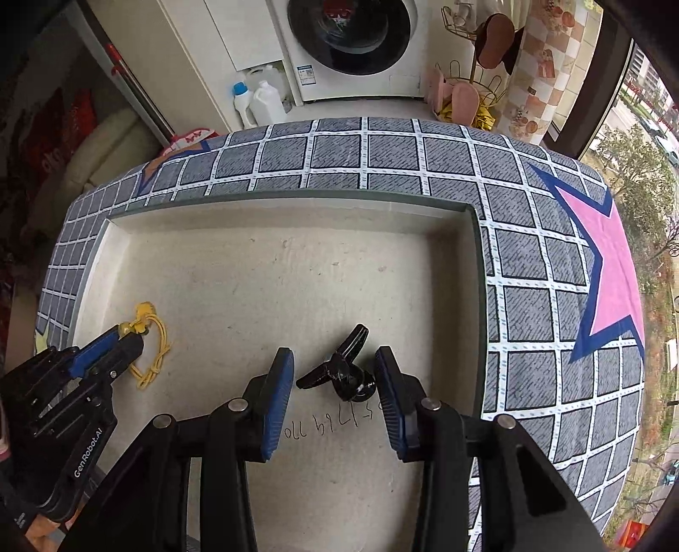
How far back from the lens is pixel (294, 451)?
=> ~11.9 cm
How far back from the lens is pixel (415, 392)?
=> ~8.3 cm
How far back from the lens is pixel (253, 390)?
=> ~8.5 cm
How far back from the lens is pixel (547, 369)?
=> ~11.0 cm
